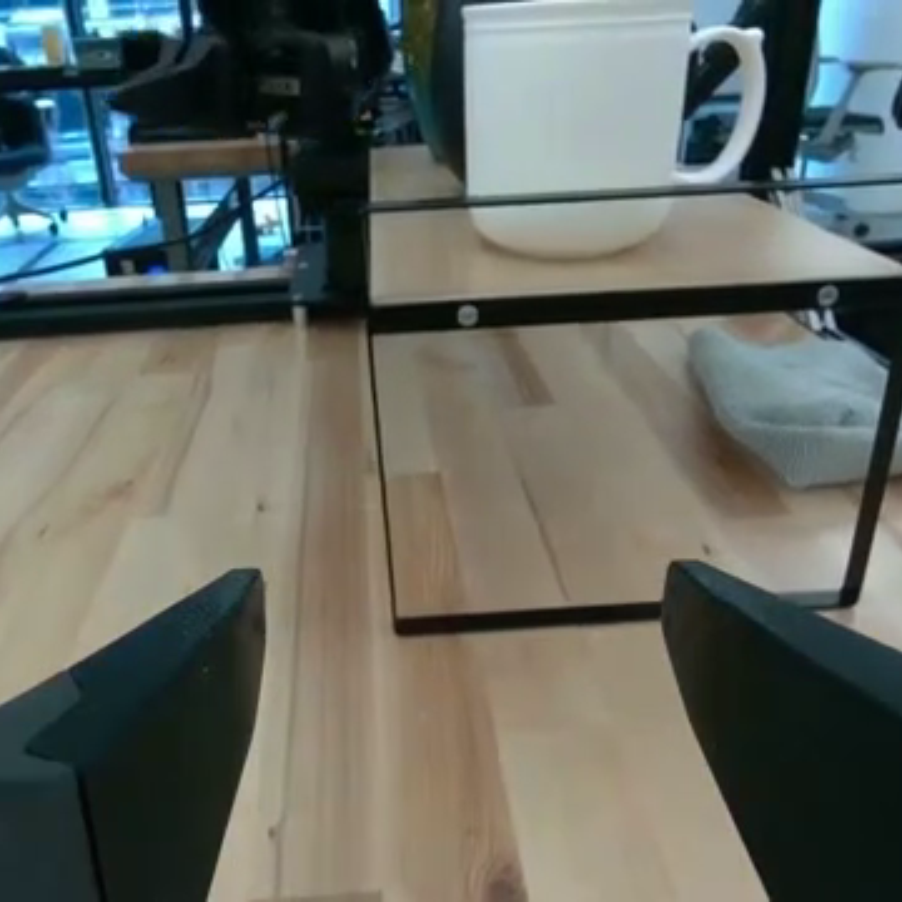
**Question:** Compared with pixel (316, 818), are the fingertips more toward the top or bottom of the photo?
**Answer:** Top.

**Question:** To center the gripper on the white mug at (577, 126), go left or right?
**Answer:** Right.

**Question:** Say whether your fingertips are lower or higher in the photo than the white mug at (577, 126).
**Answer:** Lower.

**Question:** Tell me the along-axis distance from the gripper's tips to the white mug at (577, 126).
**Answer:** About 23.3 centimeters.

